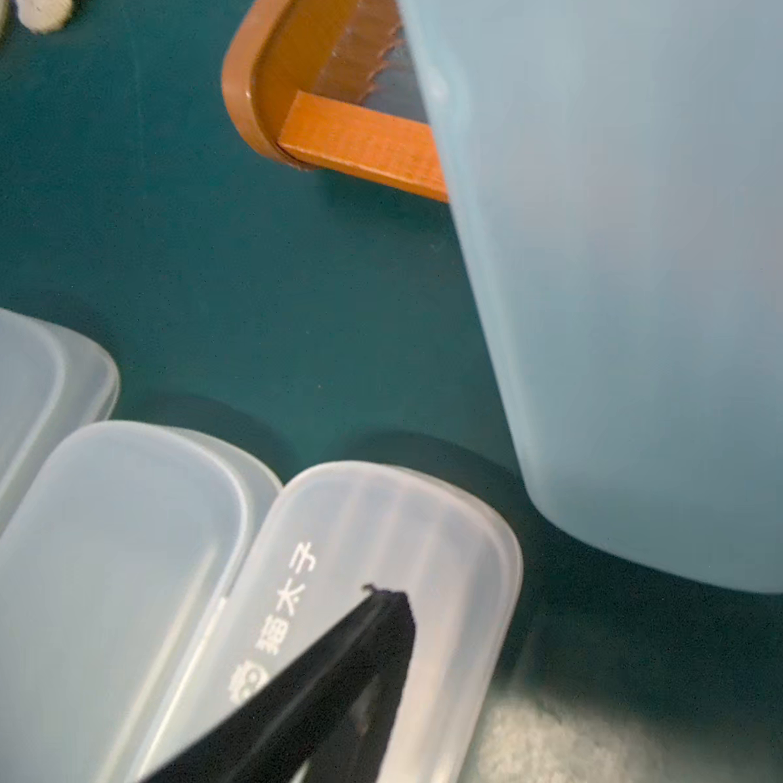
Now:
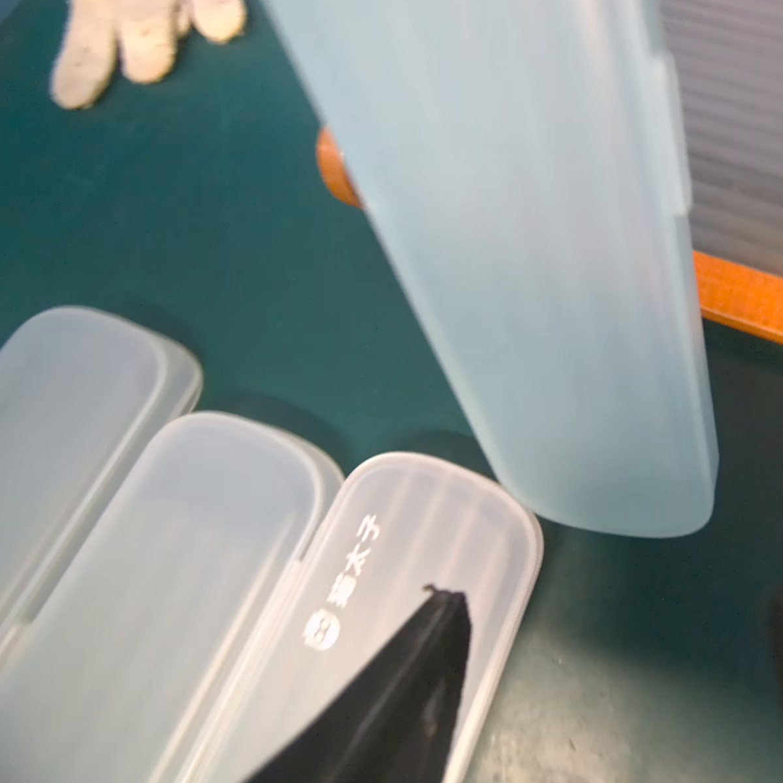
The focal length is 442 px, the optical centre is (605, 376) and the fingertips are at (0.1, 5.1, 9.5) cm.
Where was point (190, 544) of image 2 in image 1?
[97, 579]
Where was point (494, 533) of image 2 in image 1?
[460, 560]
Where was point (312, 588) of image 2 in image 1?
[238, 631]
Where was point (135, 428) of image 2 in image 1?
[32, 441]
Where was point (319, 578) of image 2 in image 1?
[247, 619]
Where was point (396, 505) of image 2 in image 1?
[341, 527]
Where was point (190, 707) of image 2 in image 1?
[99, 778]
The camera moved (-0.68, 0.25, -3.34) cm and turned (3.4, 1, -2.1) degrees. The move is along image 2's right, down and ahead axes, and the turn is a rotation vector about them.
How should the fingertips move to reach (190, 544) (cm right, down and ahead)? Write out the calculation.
Match in image 1: (97, 579)
Lens distortion: small
With the camera's turn undone = (97, 579) rotated by (-3.4, -1, 2.1) degrees = (55, 596)
Parallax in x = 55 - 190 = -135 px
Pixels from centre = 55 - 605 = -550 px
Depth = (focal length * move right - pixels from centre * move ahead) / parallax = (442 * (-0.68) - (-550) * (-3.34)) / (-135) = (-300.56 - 1837) / (-135) = -2137.56 / (-135) = 15.8 cm
Right of the camera ~ -14.9 cm
Down from the camera ~ 5.7 cm
Offset = (right, down, depth) - fingertips = (-14.9, 5.7, 15.8) - (0.1, 5.1, 9.5) = (-15.0, 0.6, 6.3) cm
Between the fingers? no
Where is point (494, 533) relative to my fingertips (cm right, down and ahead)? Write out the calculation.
Match in image 1: (460, 560)
Lens distortion: small
With the camera's turn undone = (460, 560) rotated by (-3.4, -1, 2.1) degrees = (440, 587)
Parallax in x = 440 - 494 = -54 px
Pixels from centre = 440 - 605 = -165 px
Depth = (focal length * move right - pixels from centre * move ahead) / parallax = (442 * (-0.68) - (-165) * (-3.34)) / (-54) = (-300.56 - 551.1) / (-54) = -851.66 / (-54) = 15.8 cm
Right of the camera ~ -4.0 cm
Down from the camera ~ 5.2 cm
Offset = (right, down, depth) - fingertips = (-4.0, 5.2, 15.8) - (0.1, 5.1, 9.5) = (-4.1, 0.1, 6.3) cm
Between the fingers? no
